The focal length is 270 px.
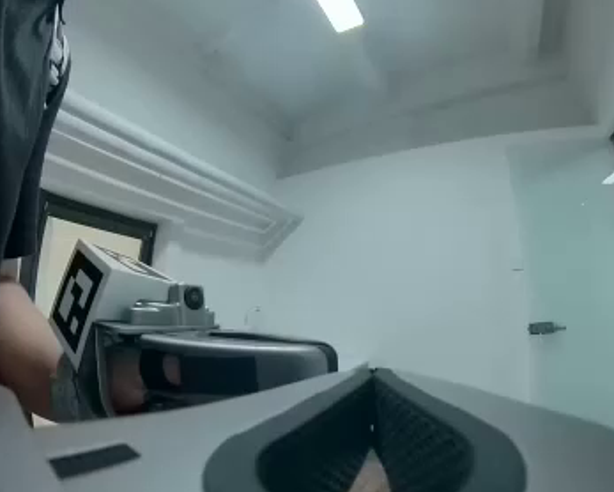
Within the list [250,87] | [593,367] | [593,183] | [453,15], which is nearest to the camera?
[593,367]

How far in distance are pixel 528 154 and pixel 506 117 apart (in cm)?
45.7

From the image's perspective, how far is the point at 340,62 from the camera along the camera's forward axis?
2.310 m

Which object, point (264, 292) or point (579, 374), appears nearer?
point (579, 374)

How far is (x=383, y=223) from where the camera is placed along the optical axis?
7.077 feet

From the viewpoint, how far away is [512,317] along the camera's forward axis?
142.8 cm

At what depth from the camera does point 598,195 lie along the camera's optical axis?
1162mm

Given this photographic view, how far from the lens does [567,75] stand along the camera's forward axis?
1427 millimetres

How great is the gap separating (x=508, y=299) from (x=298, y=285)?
1.800 meters

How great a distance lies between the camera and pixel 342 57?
2.253 m

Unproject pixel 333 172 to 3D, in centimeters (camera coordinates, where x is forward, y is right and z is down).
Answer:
(258.7, 24.8, -73.0)

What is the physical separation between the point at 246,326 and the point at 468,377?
200.0cm

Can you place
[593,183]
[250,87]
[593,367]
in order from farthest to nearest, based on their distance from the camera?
[250,87] → [593,183] → [593,367]

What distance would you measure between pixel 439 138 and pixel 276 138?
1875mm

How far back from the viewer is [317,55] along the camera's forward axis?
2.267 m

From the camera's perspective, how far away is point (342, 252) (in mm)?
2330

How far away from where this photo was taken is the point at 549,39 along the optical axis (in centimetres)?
144.6

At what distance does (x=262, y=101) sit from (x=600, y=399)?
4.077 metres

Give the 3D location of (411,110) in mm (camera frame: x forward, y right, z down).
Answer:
(2284, 972, -1343)

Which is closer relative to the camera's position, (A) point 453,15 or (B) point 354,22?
(B) point 354,22

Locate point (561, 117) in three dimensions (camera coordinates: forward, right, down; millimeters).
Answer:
(1441, 2078, -1112)

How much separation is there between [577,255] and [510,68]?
1.926 meters
